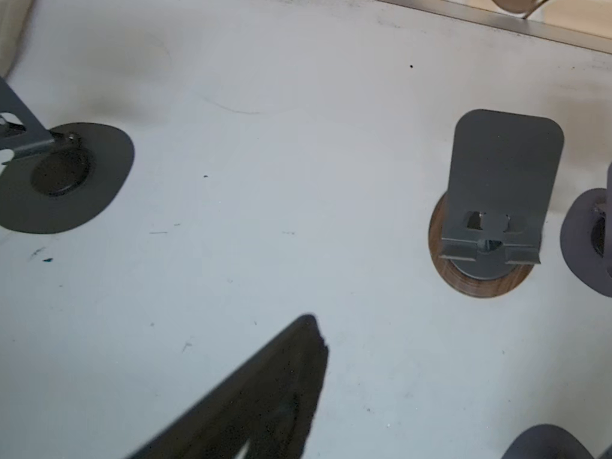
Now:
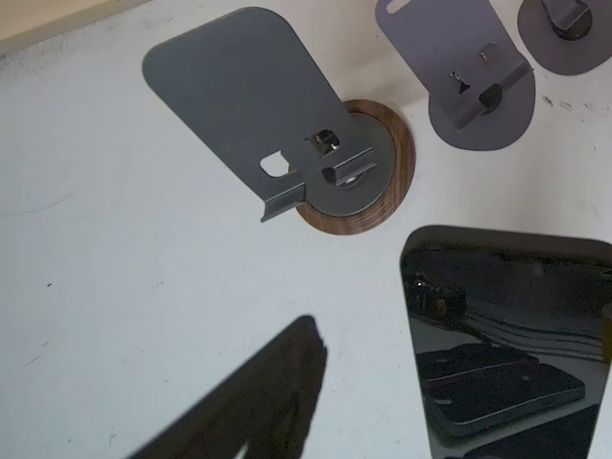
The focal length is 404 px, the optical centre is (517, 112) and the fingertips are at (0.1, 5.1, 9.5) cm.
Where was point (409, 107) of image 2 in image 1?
[551, 214]
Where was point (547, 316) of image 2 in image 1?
out of view
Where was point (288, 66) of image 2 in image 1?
[541, 166]
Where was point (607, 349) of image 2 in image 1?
out of view
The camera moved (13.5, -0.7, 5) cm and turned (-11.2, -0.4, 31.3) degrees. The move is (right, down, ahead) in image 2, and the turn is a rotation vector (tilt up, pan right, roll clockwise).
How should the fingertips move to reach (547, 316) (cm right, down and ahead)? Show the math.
In image 1: out of view, so can't triangulate
Depth by eye ≈ 13.2 cm
Right of the camera ≈ 1.0 cm
Down from the camera ≈ 6.2 cm
Offset = (right, down, depth) − fingertips = (1.0, 6.2, 13.2) − (0.1, 5.1, 9.5) = (0.9, 1.1, 3.7) cm
Would the fingertips close on that exact spot? no
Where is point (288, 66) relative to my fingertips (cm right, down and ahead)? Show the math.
In image 1: (541, 166)
Lens distortion: small
Without the rotation = (541, 166) rotated by (11.2, 0.4, -31.3) degrees = (547, 70)
Parallax in x = 547 − 288 = 259 px
Pixels from centre = 547 − 517 = 30 px
Depth = (focal length × move right − pixels from centre × move ahead) ÷ parallax = (404 × 13.5 − 30 × 5) ÷ 259 = (5454 − 150) ÷ 259 = 5304 ÷ 259 = 20.5 cm
Right of the camera ≈ -11.7 cm
Down from the camera ≈ -2.2 cm
Offset = (right, down, depth) − fingertips = (-11.7, -2.2, 20.5) − (0.1, 5.1, 9.5) = (-11.8, -7.3, 11.0) cm
Would the fingertips close on that exact spot? no
